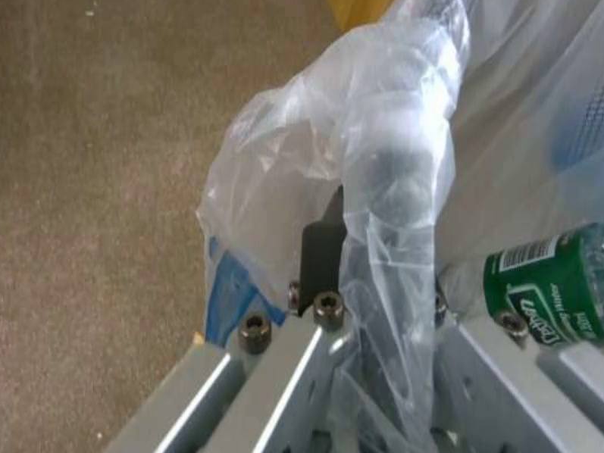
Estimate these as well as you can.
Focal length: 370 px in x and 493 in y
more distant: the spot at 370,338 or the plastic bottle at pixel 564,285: plastic bottle at pixel 564,285
